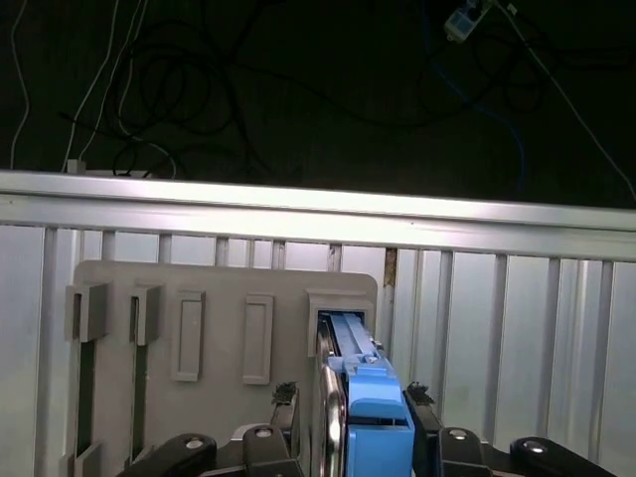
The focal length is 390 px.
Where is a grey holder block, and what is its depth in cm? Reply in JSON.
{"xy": [259, 305], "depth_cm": 26.0}
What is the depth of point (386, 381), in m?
0.128
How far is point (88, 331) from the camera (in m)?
0.244
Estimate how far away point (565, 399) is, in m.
0.284
